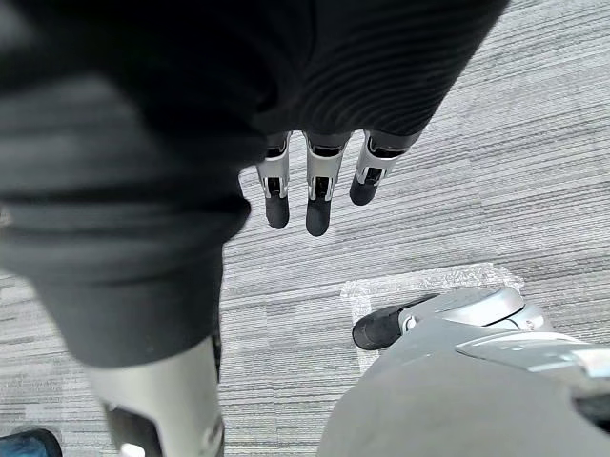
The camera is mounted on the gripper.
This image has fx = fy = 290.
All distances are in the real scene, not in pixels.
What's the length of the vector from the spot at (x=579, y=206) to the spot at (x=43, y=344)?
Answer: 1411mm
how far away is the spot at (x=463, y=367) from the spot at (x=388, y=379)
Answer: 27mm
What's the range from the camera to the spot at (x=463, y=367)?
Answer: 98mm
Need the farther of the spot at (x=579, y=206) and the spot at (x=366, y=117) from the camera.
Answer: The spot at (x=579, y=206)
